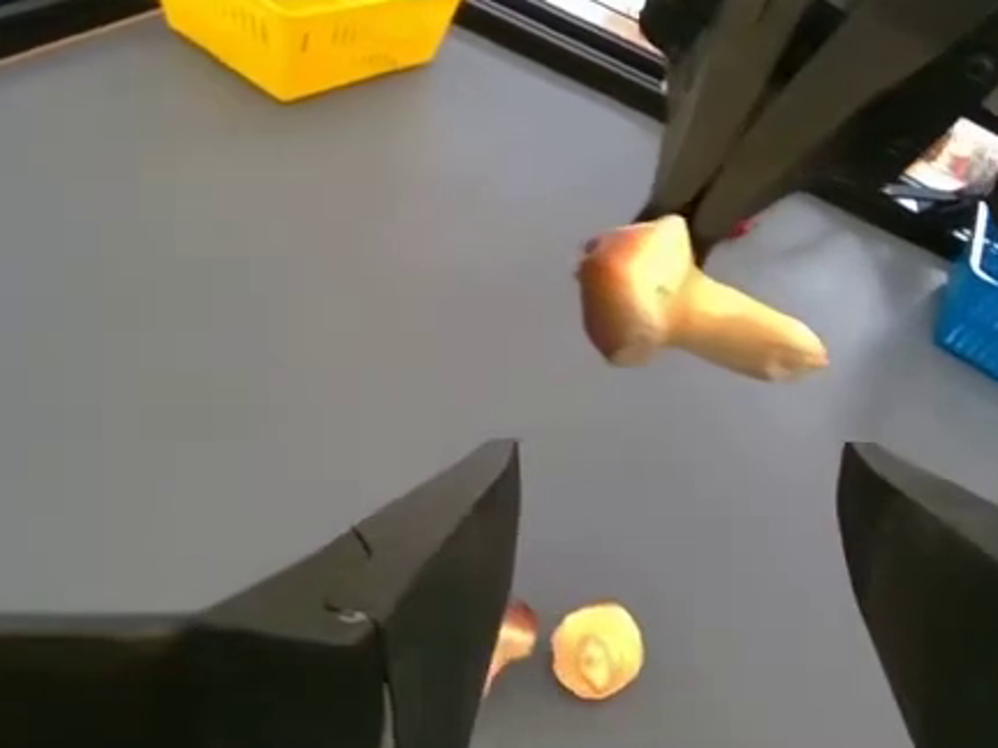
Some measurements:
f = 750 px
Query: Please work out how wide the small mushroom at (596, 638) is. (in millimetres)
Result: about 27mm
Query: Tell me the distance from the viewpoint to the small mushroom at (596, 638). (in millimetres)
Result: about 227mm
